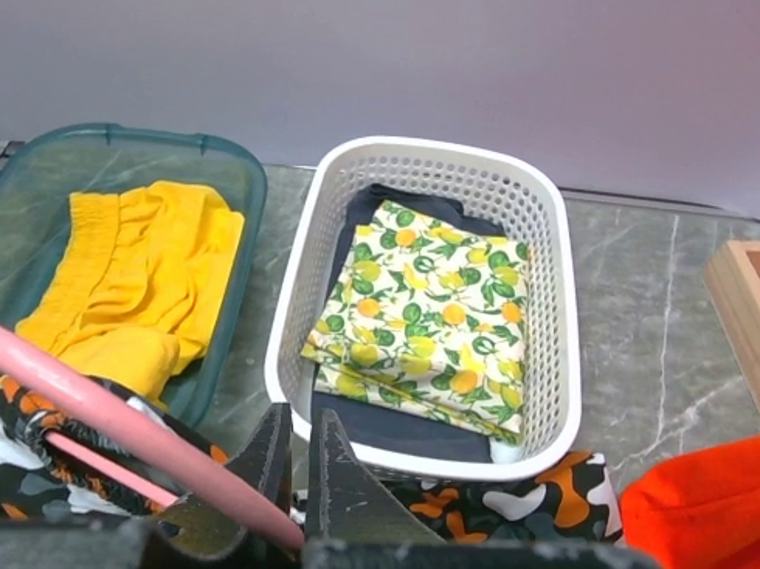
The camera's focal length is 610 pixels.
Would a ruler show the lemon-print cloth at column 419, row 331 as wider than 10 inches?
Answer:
no
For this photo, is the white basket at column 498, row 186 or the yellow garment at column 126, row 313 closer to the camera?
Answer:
the yellow garment
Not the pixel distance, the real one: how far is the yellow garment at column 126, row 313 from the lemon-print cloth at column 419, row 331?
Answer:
~10.3 inches
